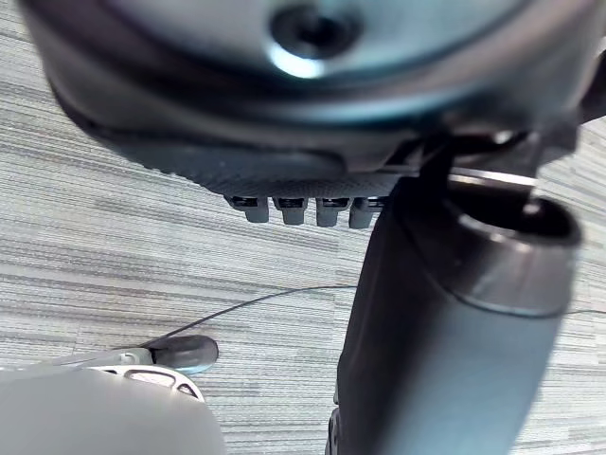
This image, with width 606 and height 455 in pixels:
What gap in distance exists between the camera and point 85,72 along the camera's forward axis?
46 mm

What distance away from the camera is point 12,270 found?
0.478 meters

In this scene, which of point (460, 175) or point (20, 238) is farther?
point (20, 238)

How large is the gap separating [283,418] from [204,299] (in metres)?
0.296

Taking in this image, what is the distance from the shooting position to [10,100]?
0.508m

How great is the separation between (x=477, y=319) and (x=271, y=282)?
586 mm

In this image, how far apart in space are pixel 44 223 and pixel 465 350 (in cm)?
68.7

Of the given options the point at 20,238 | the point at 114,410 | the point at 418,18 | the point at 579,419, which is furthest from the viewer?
the point at 579,419

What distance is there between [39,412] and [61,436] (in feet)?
0.069

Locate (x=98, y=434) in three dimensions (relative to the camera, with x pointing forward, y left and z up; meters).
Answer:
(0.160, 0.124, -0.109)

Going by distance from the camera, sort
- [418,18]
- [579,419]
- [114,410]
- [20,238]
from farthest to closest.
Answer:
1. [579,419]
2. [20,238]
3. [114,410]
4. [418,18]

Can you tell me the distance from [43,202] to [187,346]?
369 mm

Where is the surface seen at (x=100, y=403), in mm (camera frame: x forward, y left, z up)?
(177, 136, -101)

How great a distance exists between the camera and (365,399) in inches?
2.30

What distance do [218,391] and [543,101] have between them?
633mm

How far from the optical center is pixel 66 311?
1.625 feet

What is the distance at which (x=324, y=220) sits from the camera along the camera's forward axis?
0.562ft

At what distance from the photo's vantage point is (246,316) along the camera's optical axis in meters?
0.584

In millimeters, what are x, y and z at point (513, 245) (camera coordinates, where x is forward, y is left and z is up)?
(42, -30, 0)

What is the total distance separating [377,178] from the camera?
0.067 metres

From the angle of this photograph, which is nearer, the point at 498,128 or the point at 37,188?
the point at 498,128

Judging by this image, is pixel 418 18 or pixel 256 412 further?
pixel 256 412

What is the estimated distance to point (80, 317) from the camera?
19.71 inches
